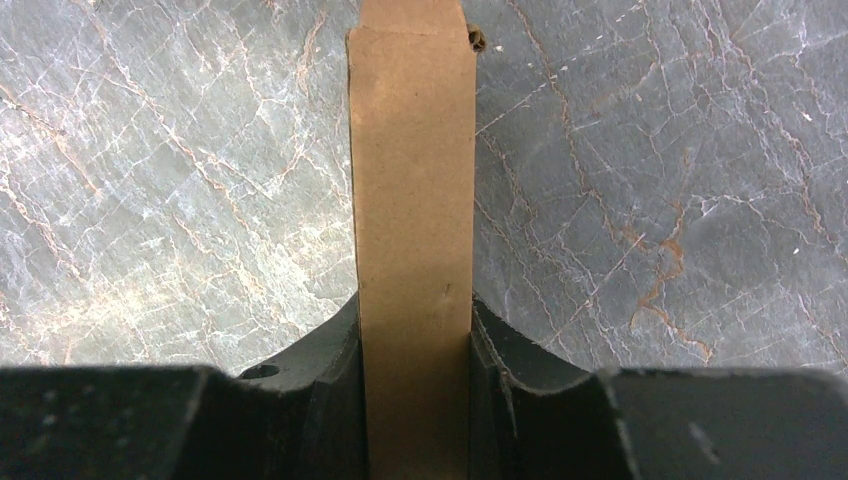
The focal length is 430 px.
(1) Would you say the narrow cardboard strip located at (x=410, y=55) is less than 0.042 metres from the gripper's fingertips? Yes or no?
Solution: no
